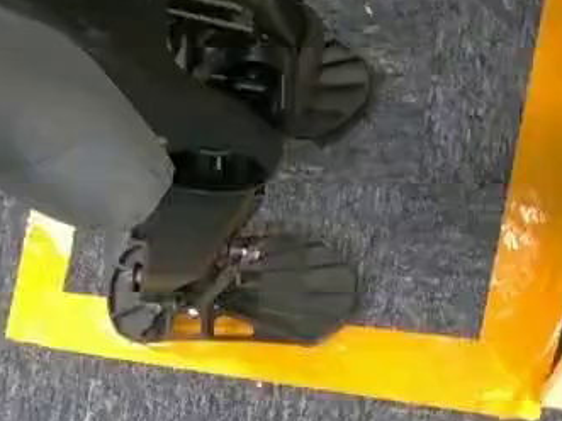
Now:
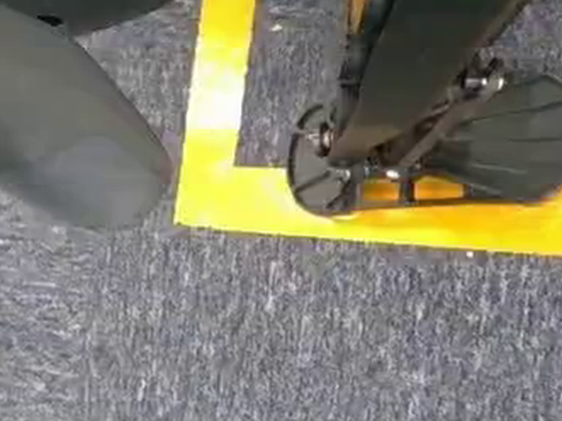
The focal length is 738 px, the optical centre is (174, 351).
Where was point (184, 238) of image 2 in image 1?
[13, 353]
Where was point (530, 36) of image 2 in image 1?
[309, 207]
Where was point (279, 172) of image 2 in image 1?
[101, 300]
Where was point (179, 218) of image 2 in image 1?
[9, 333]
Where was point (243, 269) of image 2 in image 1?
[66, 385]
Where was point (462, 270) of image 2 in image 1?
[253, 398]
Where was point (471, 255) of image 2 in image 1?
[260, 385]
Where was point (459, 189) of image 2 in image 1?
[250, 328]
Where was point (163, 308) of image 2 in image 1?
out of view
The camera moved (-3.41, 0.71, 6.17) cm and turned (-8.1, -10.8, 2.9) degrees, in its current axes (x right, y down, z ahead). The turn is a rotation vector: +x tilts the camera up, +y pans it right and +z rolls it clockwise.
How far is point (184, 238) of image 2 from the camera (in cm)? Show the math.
In image 1: (13, 353)
Lens distortion: small
Corrected for the turn = (13, 353) rotated by (8.1, 10.8, -2.9) degrees = (152, 253)
Disparity in x = 152 - 184 = -32 px
Pixels from centre = 152 - 174 = -22 px
Depth = (focal length · move right - pixels from centre · move ahead) / disparity = (738 · (-3.41) - (-22) · 6.17) / (-32) = (-2516.58 - (-135.74)) / (-32) = -2380.84 / (-32) = 74.4 cm
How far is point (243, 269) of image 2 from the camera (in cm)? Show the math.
In image 1: (66, 385)
Lens distortion: small
Corrected for the turn = (66, 385) rotated by (8.1, 10.8, -2.9) degrees = (205, 282)
Disparity in x = 205 - 243 = -38 px
Pixels from centre = 205 - 174 = 31 px
Depth = (focal length · move right - pixels from centre · move ahead) / disparity = (738 · (-3.41) - 31 · 6.17) / (-38) = (-2516.58 - 191.27) / (-38) = -2707.85 / (-38) = 71.3 cm
